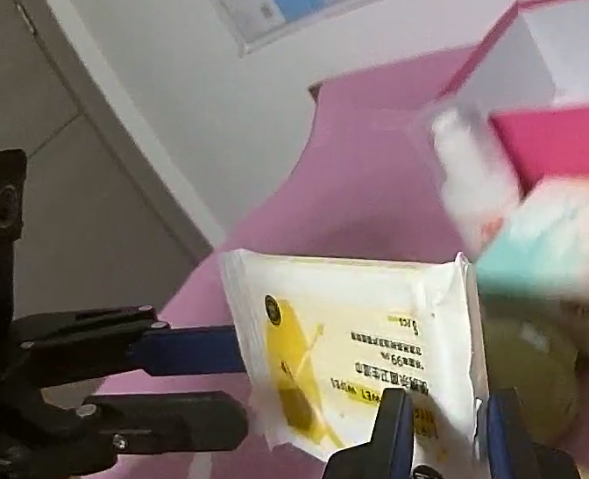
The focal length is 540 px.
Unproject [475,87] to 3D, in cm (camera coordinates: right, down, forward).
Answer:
(12.4, -11.0, 35.9)

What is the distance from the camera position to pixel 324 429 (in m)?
0.163

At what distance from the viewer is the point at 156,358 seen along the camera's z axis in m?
0.211

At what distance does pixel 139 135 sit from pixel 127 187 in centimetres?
14.7

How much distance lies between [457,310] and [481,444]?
31mm

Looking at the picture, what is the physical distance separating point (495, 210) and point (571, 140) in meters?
0.055

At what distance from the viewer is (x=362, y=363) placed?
136 mm

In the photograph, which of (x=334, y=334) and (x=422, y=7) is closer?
(x=334, y=334)

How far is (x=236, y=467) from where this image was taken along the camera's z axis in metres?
0.327

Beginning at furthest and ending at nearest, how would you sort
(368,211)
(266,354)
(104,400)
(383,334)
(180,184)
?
(180,184) → (368,211) → (266,354) → (104,400) → (383,334)

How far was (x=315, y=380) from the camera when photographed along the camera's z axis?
0.524ft

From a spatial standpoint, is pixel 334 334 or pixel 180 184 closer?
pixel 334 334

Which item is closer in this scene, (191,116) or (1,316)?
(1,316)

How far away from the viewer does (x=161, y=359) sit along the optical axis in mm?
211

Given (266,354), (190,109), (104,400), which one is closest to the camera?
(104,400)

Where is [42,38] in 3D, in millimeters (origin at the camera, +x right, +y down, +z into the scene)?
(-745, -548, 1336)

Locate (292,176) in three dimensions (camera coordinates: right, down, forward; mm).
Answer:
(-4, -77, 673)

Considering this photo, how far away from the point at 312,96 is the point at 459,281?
0.701 meters

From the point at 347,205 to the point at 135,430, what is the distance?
0.391 metres

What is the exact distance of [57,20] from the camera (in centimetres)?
134.8

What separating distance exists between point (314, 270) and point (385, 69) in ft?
1.767

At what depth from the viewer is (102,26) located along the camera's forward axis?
1279 mm

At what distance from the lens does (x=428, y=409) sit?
0.383 ft
